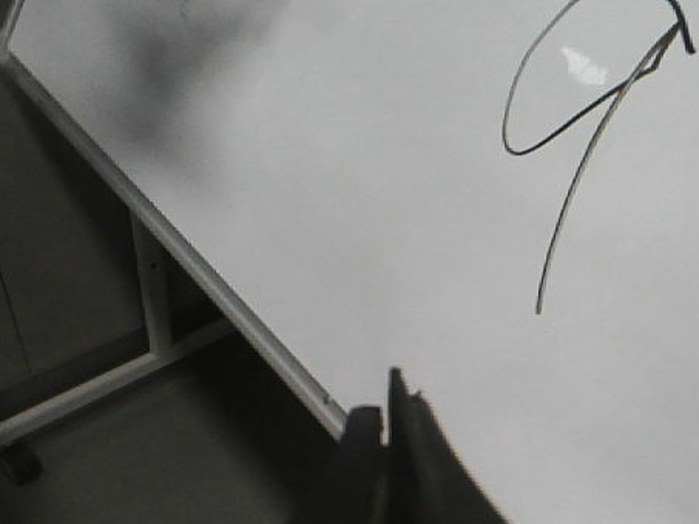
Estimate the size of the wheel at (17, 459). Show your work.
Physical span ≈ 6.6 cm
Opposite edges: (10, 444), (29, 482)
Apparent span = √((29 − 10)² + (482 − 444)²) = 42 px
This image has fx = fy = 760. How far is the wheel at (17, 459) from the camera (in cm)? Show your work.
Distance from the camera = focal length × physical span ÷ apparent span = 760 × 6.6 ÷ 42 = 119.4 cm
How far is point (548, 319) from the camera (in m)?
0.407
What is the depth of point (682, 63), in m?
0.373
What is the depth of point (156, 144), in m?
0.631
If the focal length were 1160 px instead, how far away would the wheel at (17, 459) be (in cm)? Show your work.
Distance from the camera = focal length × physical span ÷ apparent span = 1160 × 6.6 ÷ 42 = 182.3 cm
